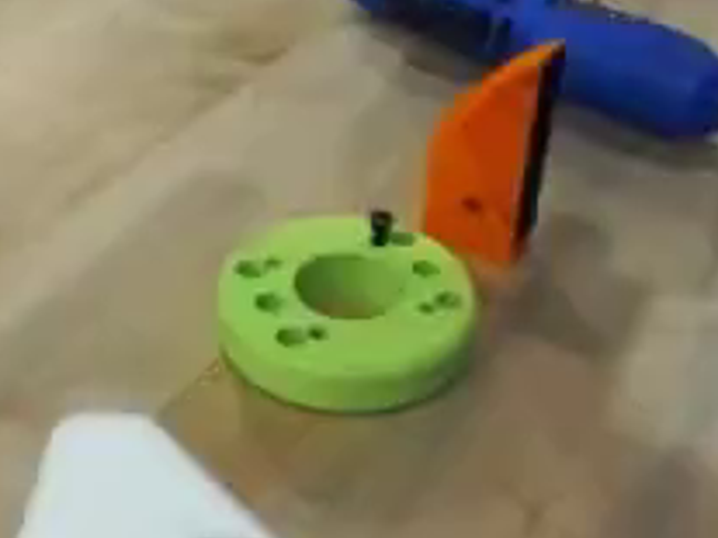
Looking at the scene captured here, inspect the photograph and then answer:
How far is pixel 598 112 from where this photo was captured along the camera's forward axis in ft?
1.868

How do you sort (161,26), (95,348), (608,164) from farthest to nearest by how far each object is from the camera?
(161,26) > (608,164) > (95,348)

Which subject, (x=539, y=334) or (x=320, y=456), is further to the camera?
(x=539, y=334)

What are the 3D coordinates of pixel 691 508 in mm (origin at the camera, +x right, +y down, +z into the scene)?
(103, 74, 387)

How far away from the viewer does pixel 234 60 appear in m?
0.596

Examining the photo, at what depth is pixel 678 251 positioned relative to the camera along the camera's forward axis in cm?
49.6

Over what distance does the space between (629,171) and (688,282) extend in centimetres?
7.7

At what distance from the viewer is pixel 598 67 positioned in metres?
0.551

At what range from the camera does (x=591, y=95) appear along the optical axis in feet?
1.839

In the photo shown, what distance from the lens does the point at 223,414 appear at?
1.332ft

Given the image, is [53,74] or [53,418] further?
[53,74]

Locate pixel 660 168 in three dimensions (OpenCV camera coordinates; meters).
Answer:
(0.131, -0.044, 0.545)

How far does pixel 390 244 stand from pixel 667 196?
0.143 meters

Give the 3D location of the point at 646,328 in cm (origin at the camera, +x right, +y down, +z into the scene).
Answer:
(10.5, 2.1, 45.6)

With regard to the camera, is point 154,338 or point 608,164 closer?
point 154,338

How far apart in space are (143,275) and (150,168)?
0.072 meters

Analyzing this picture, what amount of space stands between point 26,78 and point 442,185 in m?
0.210

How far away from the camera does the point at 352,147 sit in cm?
54.0

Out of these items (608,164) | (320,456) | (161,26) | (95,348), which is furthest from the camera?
(161,26)

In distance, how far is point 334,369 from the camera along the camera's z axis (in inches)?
15.67

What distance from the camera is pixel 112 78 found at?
57.5cm

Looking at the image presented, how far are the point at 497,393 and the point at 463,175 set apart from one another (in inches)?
3.54

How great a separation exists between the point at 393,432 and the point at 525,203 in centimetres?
11.6
